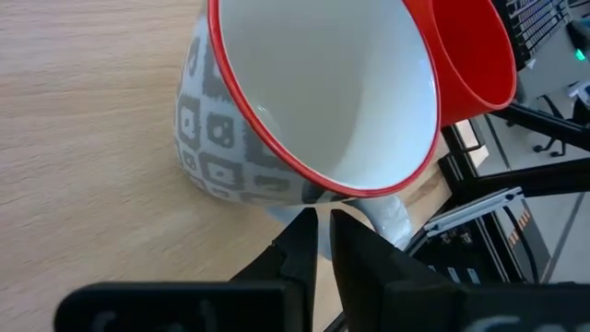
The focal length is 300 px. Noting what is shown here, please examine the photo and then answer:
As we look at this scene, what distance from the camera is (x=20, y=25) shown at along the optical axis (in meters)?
0.13

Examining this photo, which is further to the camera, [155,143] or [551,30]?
[551,30]

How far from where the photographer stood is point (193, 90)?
3.36 inches

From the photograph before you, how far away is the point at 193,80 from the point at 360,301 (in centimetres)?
7.3

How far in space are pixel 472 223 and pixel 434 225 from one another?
0.08 m

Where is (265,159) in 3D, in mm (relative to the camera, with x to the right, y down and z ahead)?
(-8, -3, 77)

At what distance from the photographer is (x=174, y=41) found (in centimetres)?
16.8

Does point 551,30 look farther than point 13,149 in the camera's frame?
Yes

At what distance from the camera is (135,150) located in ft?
0.48

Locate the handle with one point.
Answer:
[385, 219]

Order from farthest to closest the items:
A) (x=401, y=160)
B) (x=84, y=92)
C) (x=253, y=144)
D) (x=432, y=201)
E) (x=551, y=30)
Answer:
(x=551, y=30) → (x=432, y=201) → (x=84, y=92) → (x=401, y=160) → (x=253, y=144)

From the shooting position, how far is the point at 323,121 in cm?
13.3

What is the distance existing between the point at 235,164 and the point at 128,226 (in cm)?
8.4

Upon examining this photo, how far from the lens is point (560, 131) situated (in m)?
0.35

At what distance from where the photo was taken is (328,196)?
3.32 inches

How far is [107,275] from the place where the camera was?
12.9 centimetres

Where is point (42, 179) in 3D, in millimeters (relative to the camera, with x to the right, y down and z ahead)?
(-107, 4, 124)

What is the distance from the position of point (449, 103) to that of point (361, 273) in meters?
0.12
